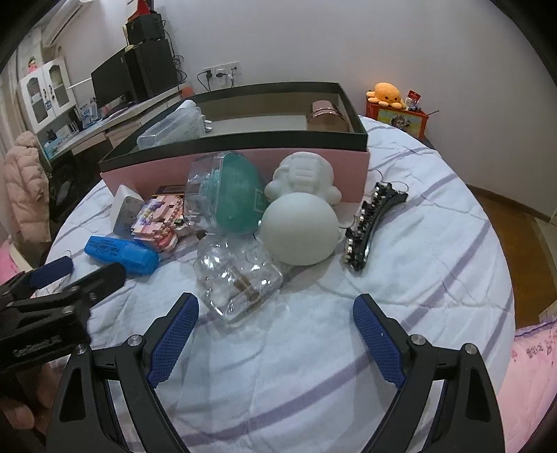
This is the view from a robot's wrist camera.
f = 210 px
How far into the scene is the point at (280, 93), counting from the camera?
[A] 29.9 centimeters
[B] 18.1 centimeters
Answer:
[A]
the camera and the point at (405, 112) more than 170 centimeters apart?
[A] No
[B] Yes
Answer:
[A]
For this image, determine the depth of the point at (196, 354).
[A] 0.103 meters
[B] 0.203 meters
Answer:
[A]
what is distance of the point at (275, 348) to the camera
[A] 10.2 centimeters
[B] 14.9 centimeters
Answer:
[A]
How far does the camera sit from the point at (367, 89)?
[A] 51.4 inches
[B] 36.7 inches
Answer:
[B]
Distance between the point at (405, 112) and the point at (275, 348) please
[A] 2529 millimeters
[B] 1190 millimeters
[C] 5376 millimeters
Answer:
[B]
